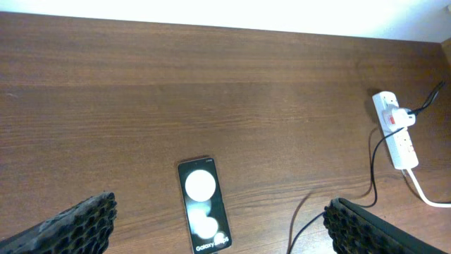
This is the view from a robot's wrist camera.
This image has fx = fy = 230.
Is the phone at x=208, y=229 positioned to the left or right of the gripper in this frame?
left
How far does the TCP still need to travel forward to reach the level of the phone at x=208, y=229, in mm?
around 216 mm
